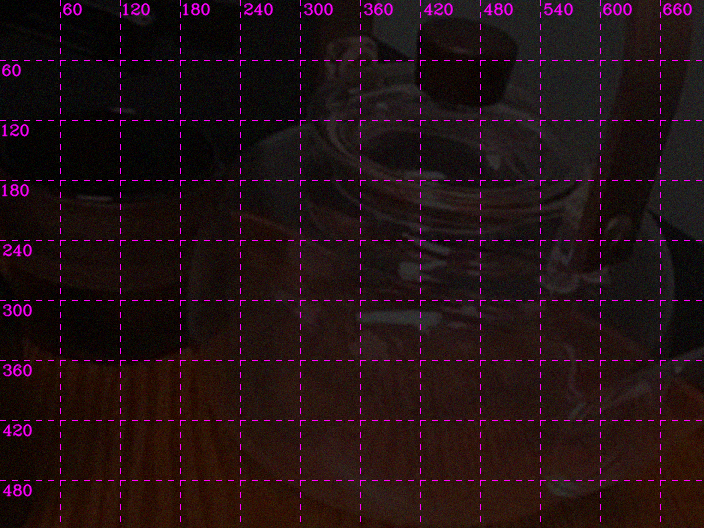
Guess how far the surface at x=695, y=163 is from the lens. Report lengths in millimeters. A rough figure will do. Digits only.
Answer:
462
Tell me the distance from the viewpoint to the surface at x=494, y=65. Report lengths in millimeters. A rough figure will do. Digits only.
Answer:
253
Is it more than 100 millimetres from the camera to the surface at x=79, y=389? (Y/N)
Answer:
Y
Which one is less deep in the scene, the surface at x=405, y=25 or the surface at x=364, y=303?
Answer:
surface at x=364, y=303
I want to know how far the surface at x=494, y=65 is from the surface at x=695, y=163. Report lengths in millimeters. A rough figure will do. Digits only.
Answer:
247
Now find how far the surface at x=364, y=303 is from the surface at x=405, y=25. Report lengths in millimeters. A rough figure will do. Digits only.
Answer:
428
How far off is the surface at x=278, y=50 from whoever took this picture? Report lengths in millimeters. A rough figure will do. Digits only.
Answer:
615
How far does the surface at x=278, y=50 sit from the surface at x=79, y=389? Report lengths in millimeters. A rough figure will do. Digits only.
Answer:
353
